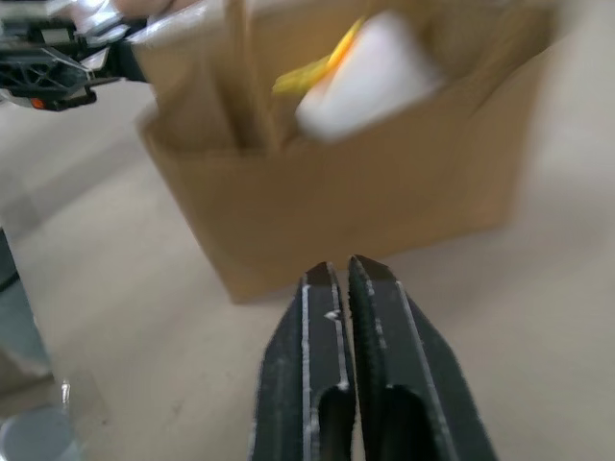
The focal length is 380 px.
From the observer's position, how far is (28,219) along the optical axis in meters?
0.339

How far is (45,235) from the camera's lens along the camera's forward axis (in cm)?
31.8

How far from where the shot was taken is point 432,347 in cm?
6.4

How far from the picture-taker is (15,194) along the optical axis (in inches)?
14.59

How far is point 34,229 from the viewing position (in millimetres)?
328

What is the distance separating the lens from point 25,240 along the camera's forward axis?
1.040 ft

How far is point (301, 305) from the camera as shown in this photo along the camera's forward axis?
0.233 feet

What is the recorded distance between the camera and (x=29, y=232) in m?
0.324

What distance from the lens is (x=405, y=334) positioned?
0.065 meters
